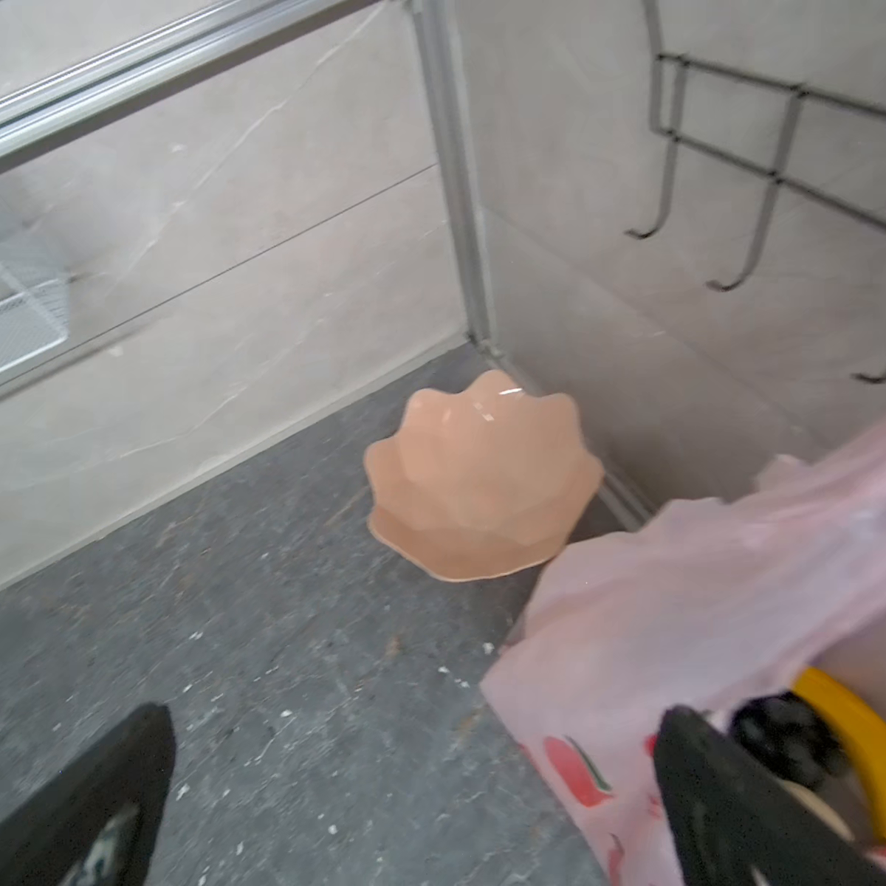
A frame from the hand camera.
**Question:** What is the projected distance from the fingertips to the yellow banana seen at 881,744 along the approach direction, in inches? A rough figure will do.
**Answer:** 6in

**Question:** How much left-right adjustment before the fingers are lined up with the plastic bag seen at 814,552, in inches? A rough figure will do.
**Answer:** 4in to the right

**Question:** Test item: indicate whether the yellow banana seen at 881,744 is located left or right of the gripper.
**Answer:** right

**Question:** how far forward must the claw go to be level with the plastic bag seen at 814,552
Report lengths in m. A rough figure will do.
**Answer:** 0.04m

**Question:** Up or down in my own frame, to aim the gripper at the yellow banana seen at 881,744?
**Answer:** down

